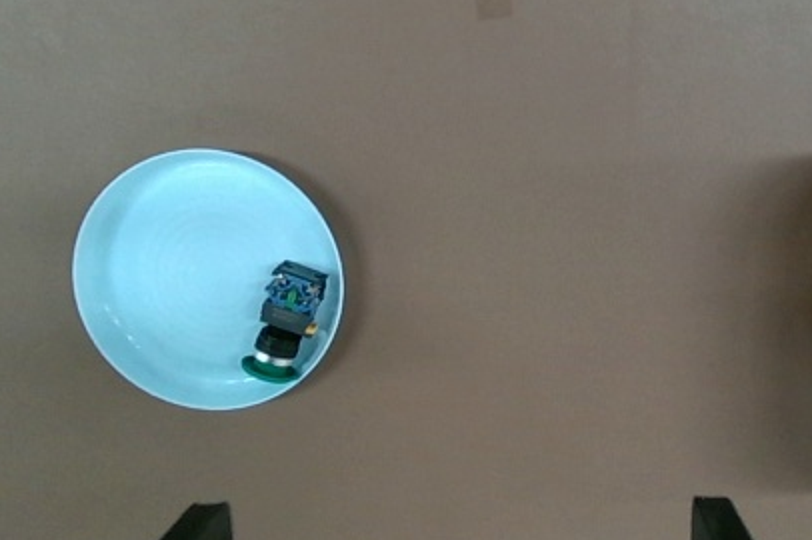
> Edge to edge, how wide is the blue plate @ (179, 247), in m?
About 0.183 m
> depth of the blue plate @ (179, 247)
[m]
About 0.540 m
